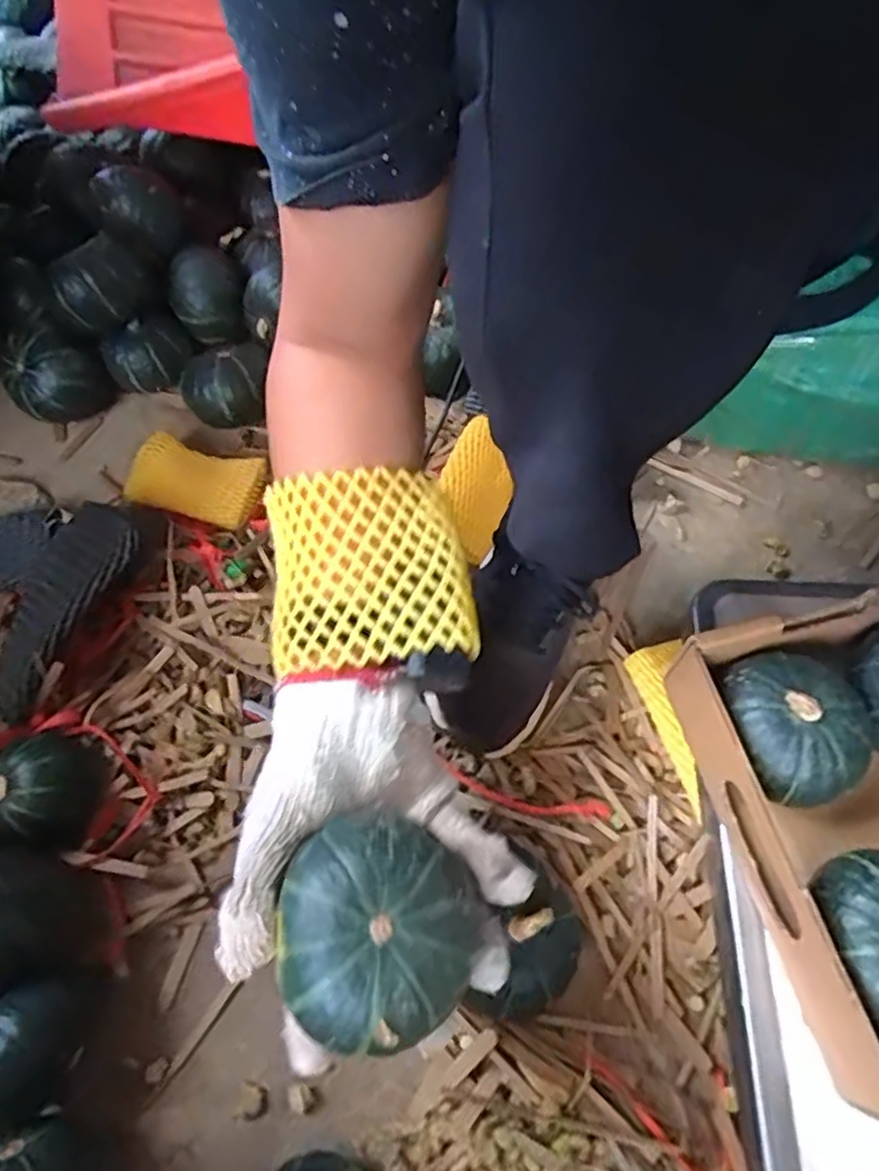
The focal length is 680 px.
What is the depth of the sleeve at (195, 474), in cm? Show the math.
Edge pixels: (131, 464), (262, 497)
Actual size ≈ 11.9 cm
Size in pixels = √((262 - 131)² + (497 - 464)²) = 135 px
Distance = focal length · actual size / size in pixels = 680 · 11.9 / 135 = 59.9 cm
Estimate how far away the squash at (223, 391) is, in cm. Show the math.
Edge pixels: (179, 385), (264, 385)
Actual size ≈ 8.0 cm
Size in pixels = 264 - 179 = 85 px
Distance = focal length · actual size / size in pixels = 680 · 8.0 / 85 = 64.0 cm
